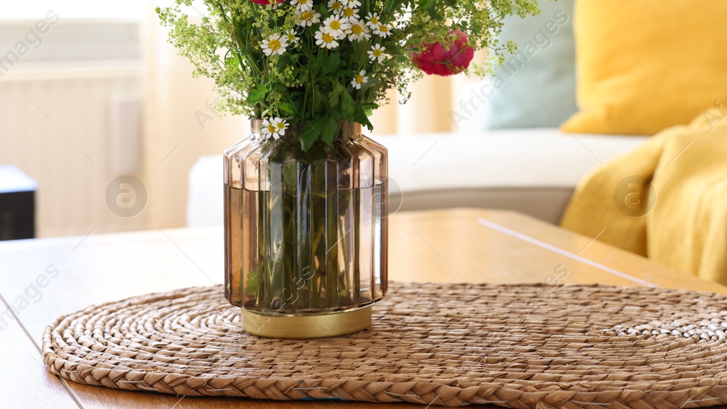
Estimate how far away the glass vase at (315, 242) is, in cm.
191.4
